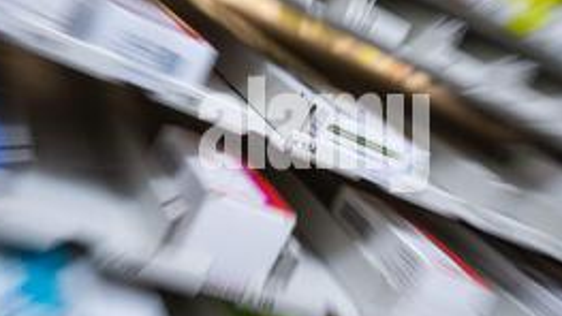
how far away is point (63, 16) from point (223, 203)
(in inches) ~5.1 inches
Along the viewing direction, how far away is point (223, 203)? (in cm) ~33.7 centimetres
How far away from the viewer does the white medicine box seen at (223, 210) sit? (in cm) ~33.9 centimetres
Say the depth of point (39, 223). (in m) ~0.329 metres
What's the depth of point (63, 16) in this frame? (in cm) ~30.9 centimetres
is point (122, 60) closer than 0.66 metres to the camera yes
